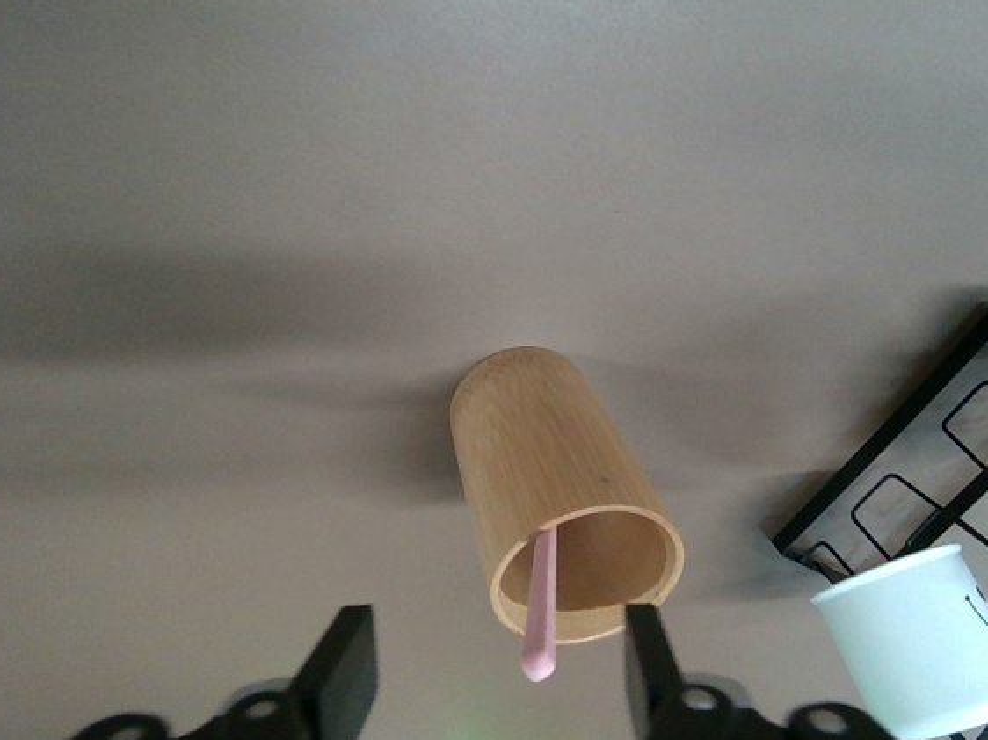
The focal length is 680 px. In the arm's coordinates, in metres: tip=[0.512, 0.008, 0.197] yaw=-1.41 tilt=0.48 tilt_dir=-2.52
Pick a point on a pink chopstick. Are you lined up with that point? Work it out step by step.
Pink chopstick: at (542, 607)
Going straight down, the gripper lands at: (424, 296)
Gap right in the image ≈ 0.016 m
Gap up in the image ≈ -0.024 m
Image right, in the arm's axes = (cos(yaw), sin(yaw)) = (cos(-1.41), sin(-1.41)) = (0.160, -0.987)
Image up, in the arm's axes = (-sin(yaw), cos(yaw)) = (0.987, 0.160)
Move = gap right × image right + gap up × image up = 0.016 × (0.160, -0.987) + (-0.024) × (0.987, 0.160) = (-0.021, -0.020) m
New position = tip + move = (0.512, 0.008) + (-0.021, -0.020) = (0.491, -0.012) m
Length of the move = √((-0.021)² + (-0.020)²) = 0.029 m
Lined up (within 0.02 m)? 0.029 ≥ 0.02, so no
